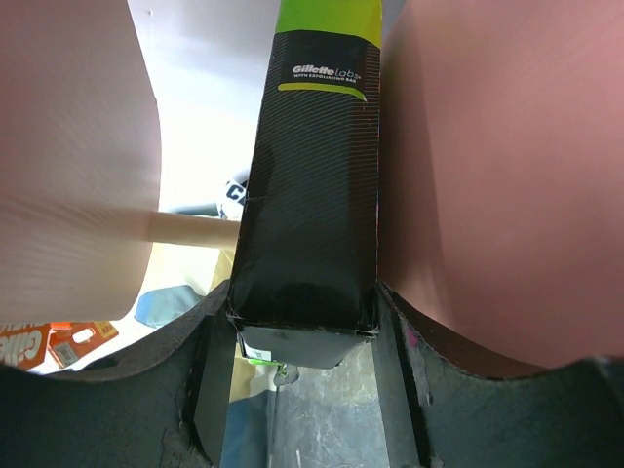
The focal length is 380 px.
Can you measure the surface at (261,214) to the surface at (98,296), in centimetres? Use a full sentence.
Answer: The 3D distance between the surface at (261,214) and the surface at (98,296) comes to 14.8 centimetres.
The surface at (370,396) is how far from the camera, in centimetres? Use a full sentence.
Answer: The estimated depth of the surface at (370,396) from the camera is 26.3 centimetres.
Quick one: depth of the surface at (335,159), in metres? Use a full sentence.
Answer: In this image, the depth of the surface at (335,159) is roughly 0.147 metres.
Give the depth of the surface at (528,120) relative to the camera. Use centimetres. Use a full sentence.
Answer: Along the camera's viewing axis, the surface at (528,120) is 10.7 centimetres out.
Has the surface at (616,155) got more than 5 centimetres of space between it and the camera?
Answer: yes
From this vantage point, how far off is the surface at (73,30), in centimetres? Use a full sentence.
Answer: The camera is separated from the surface at (73,30) by 15.8 centimetres.
